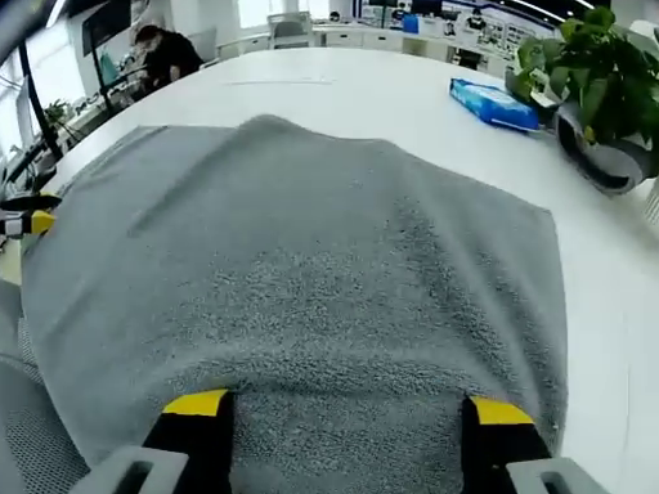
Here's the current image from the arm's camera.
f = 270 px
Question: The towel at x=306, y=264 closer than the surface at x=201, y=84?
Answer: yep

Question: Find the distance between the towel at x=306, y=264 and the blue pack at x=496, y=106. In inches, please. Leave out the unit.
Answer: 15

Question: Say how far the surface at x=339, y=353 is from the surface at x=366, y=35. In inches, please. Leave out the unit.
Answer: 112

